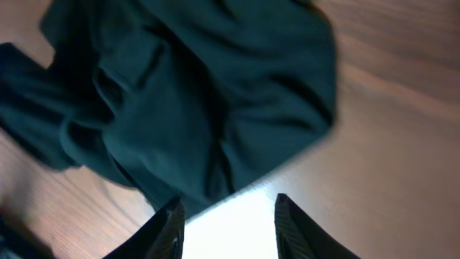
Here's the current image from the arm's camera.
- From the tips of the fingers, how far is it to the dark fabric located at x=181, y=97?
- 156mm away.
